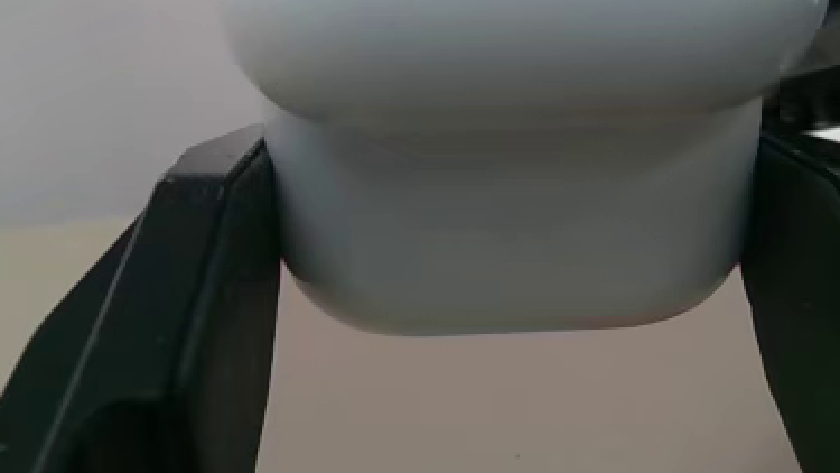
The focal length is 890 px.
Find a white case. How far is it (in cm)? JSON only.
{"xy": [520, 90], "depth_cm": 7.1}
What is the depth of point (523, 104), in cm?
7.2
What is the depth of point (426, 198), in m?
0.09
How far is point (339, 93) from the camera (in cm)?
7.1
